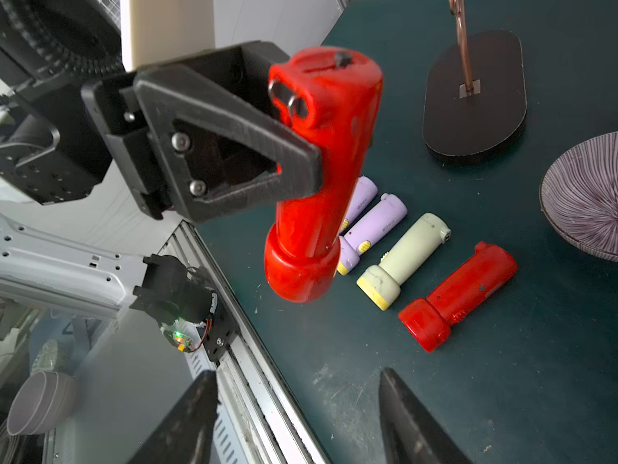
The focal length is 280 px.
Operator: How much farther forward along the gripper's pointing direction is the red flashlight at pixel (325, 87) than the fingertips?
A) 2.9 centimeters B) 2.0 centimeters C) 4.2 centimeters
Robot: C)
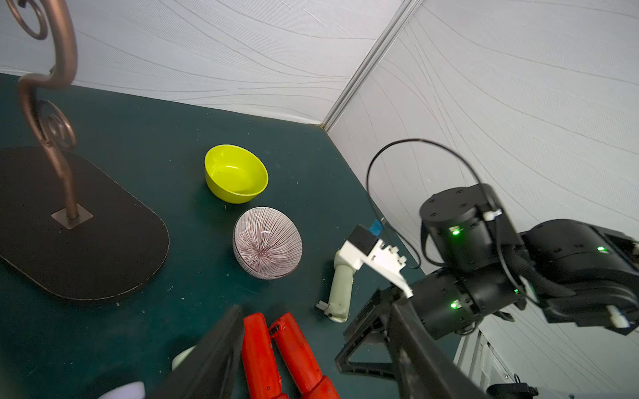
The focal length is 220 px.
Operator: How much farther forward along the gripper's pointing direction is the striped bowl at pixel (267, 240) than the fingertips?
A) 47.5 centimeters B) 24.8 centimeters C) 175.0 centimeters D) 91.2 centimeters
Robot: B)
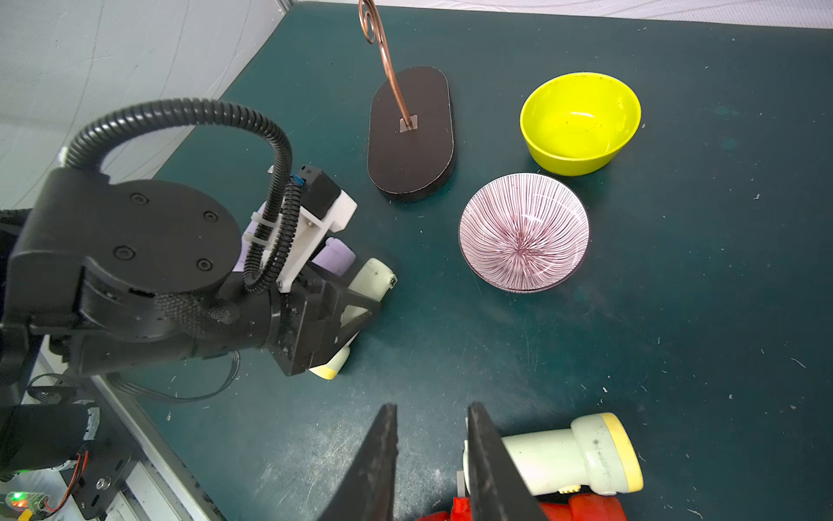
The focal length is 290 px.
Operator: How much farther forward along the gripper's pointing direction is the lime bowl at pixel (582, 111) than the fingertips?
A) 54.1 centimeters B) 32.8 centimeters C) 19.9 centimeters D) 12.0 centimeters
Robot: B)
